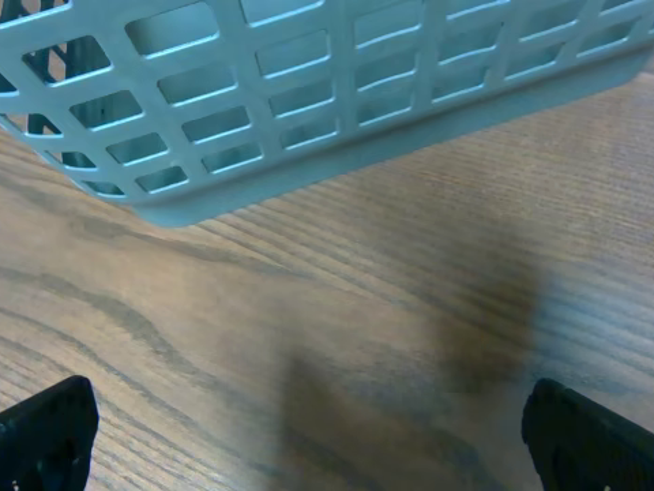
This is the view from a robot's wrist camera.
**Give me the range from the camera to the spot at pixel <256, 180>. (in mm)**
224mm

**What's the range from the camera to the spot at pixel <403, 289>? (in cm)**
21.0cm

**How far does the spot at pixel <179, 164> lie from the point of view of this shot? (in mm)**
185mm

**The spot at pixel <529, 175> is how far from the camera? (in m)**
0.233m

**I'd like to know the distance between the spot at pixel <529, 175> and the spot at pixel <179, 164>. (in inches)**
6.8in

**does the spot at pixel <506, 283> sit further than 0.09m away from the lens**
Yes

